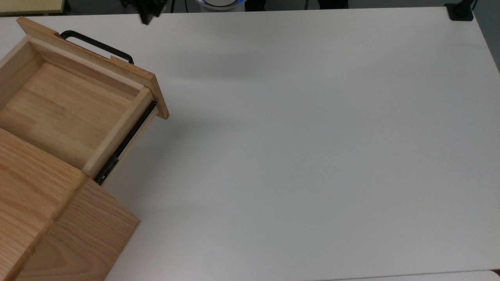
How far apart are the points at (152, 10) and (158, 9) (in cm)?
1.4
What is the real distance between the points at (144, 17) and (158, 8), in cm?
6.7
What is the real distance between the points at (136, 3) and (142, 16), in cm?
3.7
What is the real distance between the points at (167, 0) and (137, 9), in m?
0.086
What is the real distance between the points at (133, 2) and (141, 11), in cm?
2.4
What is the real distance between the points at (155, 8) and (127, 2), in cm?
6.5
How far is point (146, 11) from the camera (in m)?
0.647
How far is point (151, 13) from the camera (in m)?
0.656
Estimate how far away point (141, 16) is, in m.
0.670
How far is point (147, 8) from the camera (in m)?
0.637
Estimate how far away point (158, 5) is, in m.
0.615
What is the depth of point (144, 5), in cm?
62.4
